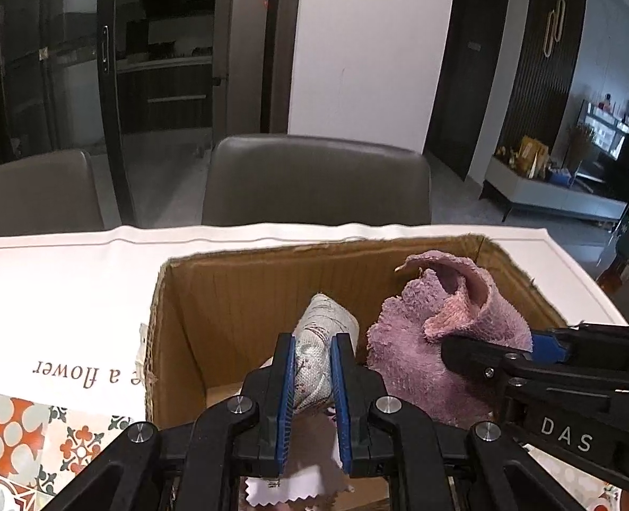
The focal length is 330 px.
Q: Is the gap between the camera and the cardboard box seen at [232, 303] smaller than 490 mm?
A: Yep
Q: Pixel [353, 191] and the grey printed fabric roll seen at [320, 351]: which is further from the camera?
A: Pixel [353, 191]
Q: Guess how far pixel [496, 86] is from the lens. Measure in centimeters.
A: Around 203.8 cm
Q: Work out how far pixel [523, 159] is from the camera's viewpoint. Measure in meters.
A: Around 1.940 m
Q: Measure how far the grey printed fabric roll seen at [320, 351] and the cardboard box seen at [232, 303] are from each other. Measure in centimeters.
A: Around 10.0 cm
